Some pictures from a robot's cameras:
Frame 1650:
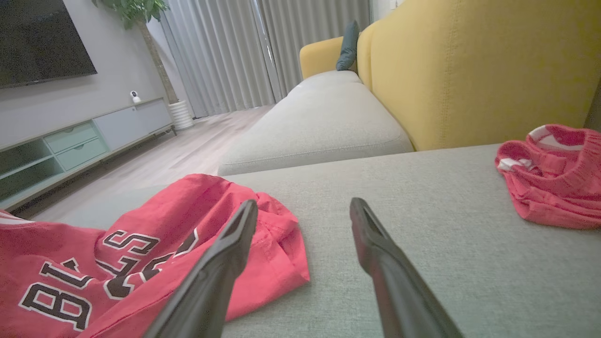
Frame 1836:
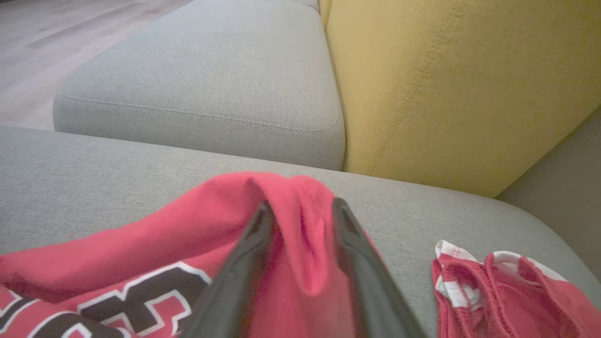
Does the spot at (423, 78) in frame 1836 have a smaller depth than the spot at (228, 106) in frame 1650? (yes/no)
yes

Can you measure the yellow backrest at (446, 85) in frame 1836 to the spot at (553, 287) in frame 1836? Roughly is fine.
25cm

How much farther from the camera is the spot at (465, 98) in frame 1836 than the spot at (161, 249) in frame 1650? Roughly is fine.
4cm

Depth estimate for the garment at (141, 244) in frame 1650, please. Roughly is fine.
26cm

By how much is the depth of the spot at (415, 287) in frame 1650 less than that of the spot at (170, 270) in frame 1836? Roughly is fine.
5cm

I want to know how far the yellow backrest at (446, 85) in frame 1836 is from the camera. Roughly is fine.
30cm

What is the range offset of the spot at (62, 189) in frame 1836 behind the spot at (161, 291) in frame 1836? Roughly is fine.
9cm

